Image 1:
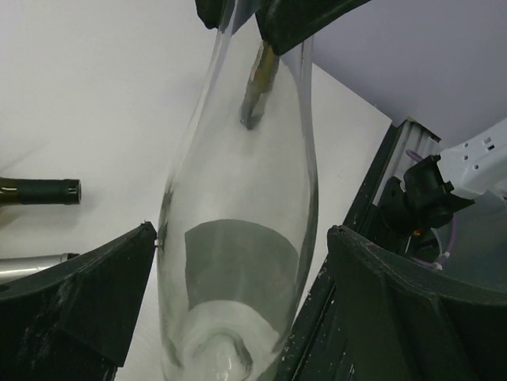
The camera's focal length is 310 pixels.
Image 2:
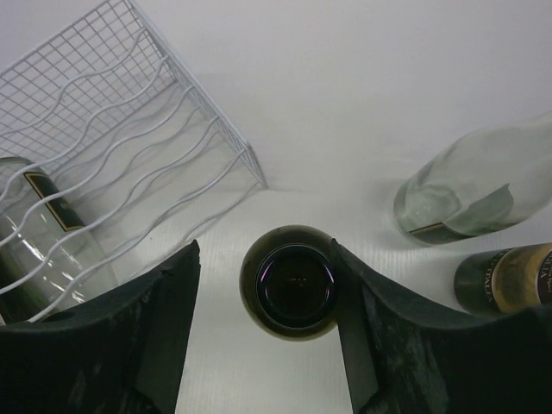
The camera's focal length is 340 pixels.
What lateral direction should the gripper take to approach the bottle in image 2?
Right.

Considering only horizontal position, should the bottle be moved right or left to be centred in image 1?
Right.

